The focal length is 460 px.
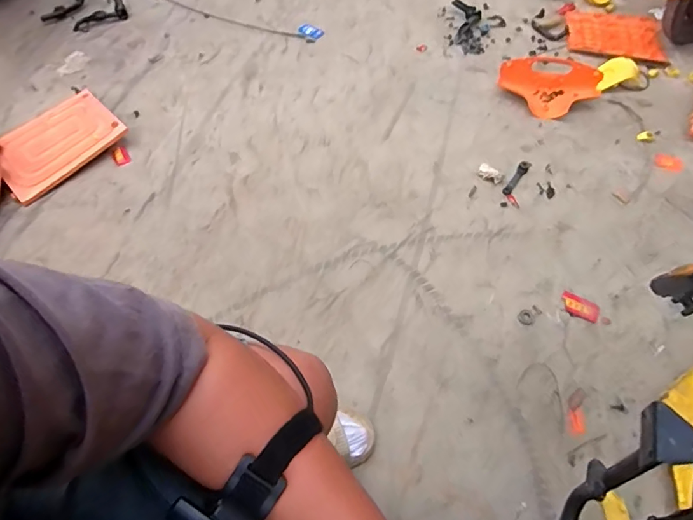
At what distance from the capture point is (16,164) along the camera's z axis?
47.20 inches

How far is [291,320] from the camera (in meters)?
1.002

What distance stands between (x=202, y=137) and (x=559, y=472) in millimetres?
1204

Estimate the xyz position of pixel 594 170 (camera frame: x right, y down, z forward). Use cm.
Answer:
(69.0, -25.0, 127.1)

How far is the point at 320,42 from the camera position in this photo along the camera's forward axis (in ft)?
5.246

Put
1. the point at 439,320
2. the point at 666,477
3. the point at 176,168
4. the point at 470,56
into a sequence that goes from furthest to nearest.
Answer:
the point at 470,56 → the point at 176,168 → the point at 439,320 → the point at 666,477

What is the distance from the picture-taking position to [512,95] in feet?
4.696

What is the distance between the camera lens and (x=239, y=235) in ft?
3.739

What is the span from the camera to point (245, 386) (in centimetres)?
33.1

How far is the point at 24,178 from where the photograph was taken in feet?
3.900

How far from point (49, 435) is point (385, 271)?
888mm

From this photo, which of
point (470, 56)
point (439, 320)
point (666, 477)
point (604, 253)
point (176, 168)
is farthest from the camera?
point (470, 56)

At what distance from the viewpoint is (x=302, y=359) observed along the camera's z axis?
429 mm

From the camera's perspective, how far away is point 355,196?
1.215 m

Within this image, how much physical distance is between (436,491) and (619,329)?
0.538 meters

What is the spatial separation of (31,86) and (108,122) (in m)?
0.359

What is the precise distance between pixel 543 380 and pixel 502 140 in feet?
2.326

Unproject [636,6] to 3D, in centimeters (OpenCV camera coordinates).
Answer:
(113.1, -99.2, 178.4)

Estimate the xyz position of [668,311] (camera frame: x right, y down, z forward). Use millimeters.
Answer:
(728, 116, 1032)

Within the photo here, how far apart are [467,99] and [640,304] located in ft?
2.543

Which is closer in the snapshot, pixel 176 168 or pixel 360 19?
pixel 176 168

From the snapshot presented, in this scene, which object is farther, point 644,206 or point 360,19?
point 360,19
